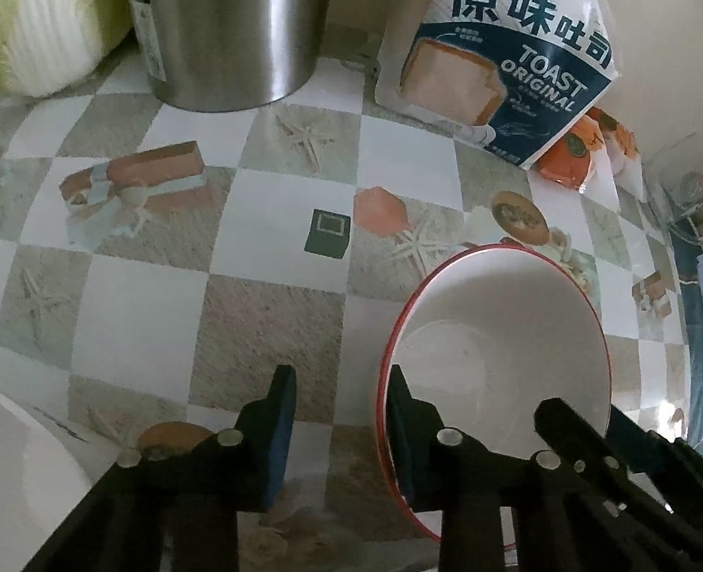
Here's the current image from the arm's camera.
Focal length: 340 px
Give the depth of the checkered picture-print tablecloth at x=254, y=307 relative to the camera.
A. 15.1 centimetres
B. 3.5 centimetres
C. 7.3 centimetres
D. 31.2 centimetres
A. 15.1 centimetres

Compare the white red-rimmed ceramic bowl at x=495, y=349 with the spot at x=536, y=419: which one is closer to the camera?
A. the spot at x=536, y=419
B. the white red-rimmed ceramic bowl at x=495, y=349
A. the spot at x=536, y=419

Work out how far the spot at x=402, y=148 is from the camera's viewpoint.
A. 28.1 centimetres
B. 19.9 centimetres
B. 19.9 centimetres

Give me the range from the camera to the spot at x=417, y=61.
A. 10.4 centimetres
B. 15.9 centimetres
B. 15.9 centimetres

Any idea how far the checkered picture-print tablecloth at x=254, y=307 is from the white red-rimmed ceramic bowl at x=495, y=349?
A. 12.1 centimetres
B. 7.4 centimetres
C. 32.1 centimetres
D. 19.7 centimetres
A. 12.1 centimetres

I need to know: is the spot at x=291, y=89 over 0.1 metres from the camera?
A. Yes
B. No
A. Yes

